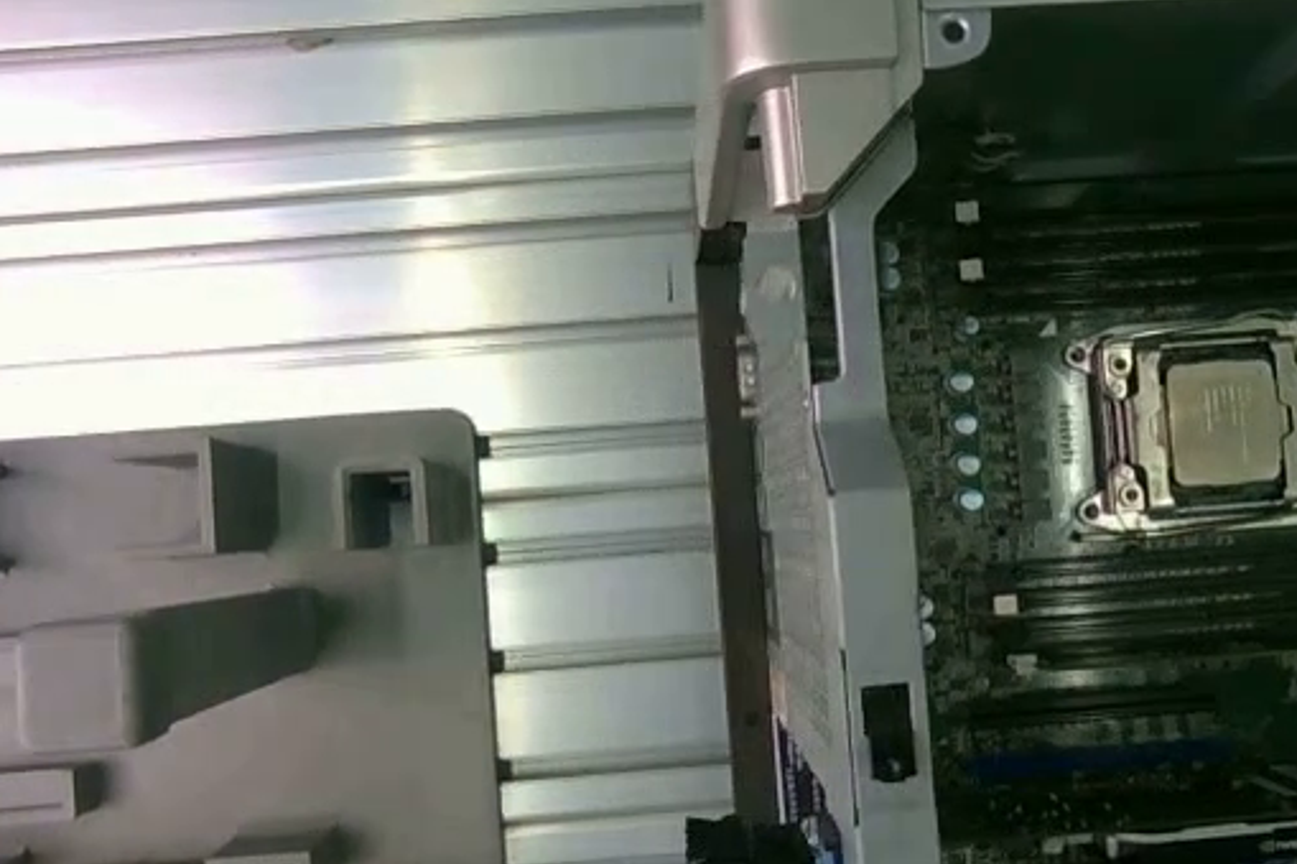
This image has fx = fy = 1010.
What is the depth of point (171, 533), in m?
0.362
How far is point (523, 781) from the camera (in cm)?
36.9
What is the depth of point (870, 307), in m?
0.223
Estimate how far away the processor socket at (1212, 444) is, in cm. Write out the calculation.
Physical size ≈ 7.3 cm
Endpoints: (1203, 322), (1219, 525)
Apparent size = sqrt((1219 - 1203)^2 + (525 - 322)^2) = 204 px
Distance = focal length * physical size / apparent size = 1010 * 7.3 / 204 = 36.1 cm
